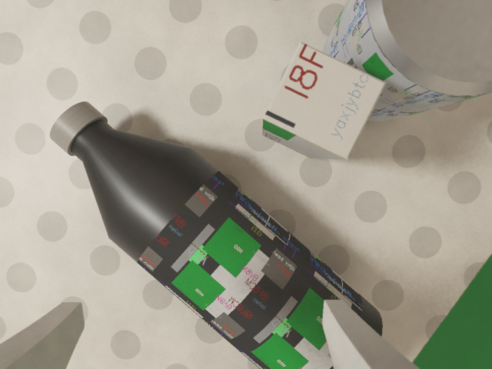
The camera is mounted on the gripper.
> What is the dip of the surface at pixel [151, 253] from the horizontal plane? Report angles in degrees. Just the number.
28
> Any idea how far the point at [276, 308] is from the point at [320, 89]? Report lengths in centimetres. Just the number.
11
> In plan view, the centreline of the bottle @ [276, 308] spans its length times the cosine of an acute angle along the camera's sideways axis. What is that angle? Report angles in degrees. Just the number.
41
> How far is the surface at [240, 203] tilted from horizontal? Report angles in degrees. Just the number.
64
